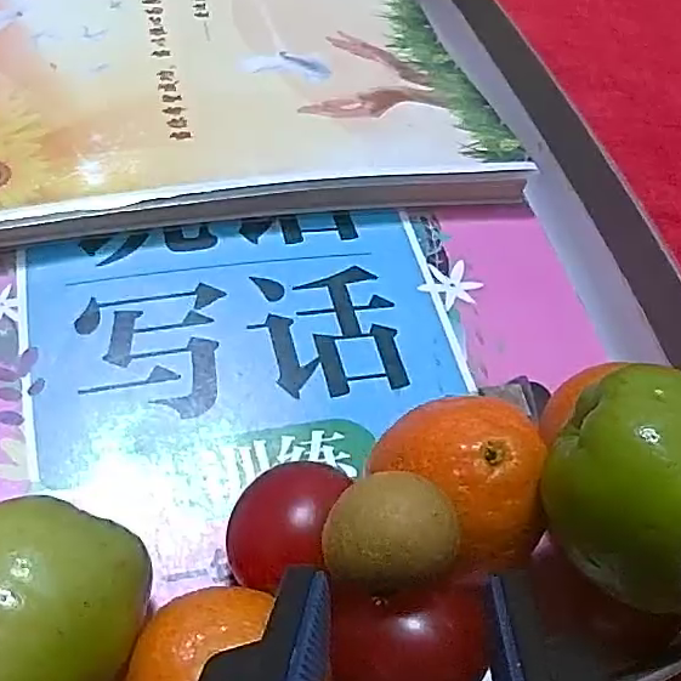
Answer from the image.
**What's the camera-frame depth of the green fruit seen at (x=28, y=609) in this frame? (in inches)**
4.2

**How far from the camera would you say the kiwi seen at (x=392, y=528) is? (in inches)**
5.0

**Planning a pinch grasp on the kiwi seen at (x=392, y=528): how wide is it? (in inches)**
1.0

